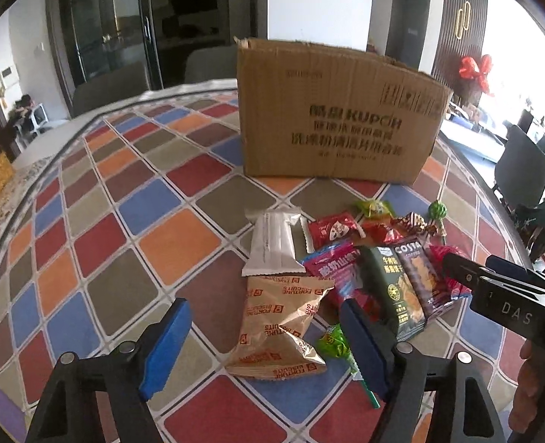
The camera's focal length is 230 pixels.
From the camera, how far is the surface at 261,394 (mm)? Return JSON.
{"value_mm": 124}
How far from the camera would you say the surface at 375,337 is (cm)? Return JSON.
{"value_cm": 7.3}
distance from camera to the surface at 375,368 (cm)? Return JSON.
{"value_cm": 6.3}
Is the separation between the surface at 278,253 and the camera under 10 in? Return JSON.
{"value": true}
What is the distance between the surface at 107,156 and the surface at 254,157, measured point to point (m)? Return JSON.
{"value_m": 0.286}
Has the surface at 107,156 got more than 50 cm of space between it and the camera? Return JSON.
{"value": false}
